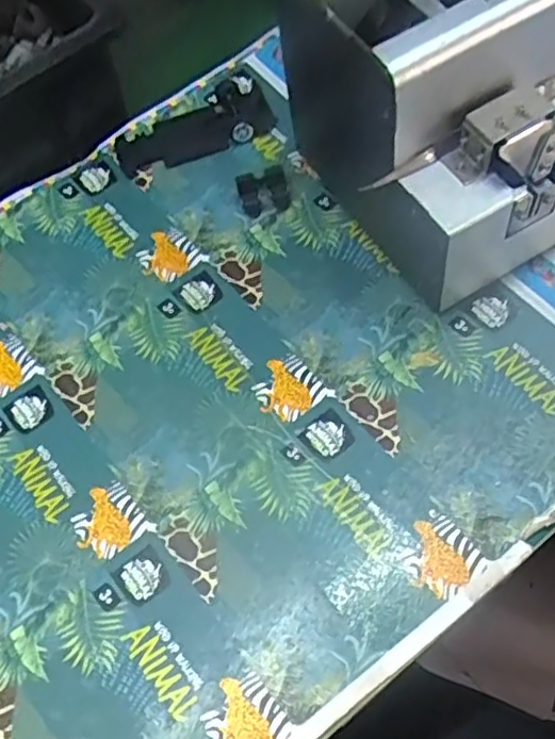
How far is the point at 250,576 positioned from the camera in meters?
0.38

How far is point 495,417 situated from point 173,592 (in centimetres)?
22.3

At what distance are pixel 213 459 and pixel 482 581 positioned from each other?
179 millimetres

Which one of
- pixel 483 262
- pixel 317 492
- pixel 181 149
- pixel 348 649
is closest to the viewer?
pixel 348 649

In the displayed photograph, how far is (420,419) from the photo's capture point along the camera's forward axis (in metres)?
0.42

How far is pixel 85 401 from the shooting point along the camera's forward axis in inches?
18.06

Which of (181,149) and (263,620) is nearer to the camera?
(263,620)

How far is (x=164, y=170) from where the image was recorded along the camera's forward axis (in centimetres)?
55.8

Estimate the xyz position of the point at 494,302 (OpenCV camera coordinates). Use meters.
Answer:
(0.147, -0.044, 0.452)

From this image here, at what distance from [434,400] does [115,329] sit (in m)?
0.23

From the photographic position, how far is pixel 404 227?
43.2cm

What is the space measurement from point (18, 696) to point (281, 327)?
28.0 centimetres

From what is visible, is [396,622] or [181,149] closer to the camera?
[396,622]

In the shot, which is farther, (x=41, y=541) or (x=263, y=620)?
(x=41, y=541)

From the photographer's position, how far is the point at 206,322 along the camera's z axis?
47.6cm

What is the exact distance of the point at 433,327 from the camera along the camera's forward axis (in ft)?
1.47

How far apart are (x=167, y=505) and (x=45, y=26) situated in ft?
1.39

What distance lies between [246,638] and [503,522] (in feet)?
0.53

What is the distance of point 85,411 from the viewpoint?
1.492ft

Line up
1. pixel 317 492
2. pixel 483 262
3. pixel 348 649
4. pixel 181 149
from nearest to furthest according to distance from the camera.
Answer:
pixel 348 649
pixel 317 492
pixel 483 262
pixel 181 149

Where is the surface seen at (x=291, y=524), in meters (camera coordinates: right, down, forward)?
(0.008, 0.094, 0.396)

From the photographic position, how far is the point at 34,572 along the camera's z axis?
40.2 cm

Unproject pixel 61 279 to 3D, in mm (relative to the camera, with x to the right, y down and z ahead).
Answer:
(-160, -65, 514)
